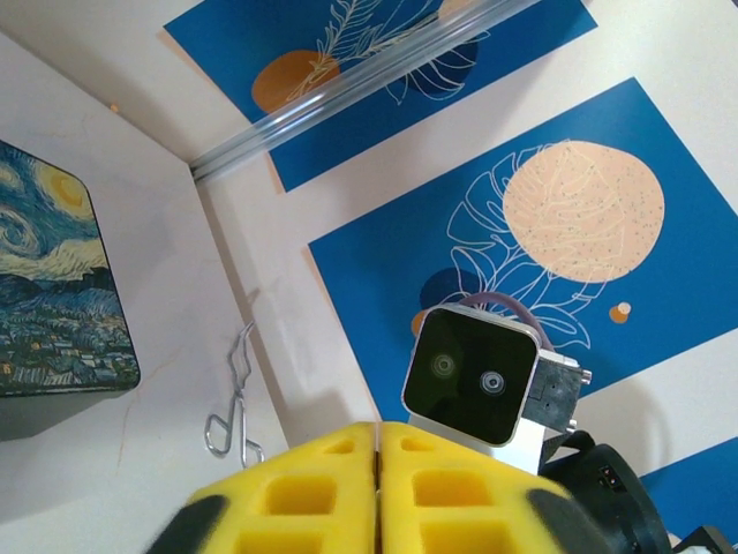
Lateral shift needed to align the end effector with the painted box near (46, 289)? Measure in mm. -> For the painted box near (46, 289): 199 millimetres left.
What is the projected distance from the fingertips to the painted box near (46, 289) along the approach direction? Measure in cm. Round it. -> It's 17 centimetres.
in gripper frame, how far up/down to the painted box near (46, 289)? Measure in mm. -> Go 53 millimetres down.
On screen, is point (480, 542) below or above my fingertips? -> Point (480, 542) appears below the fingertips in the photo.
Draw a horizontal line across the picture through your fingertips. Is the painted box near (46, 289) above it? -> Yes.
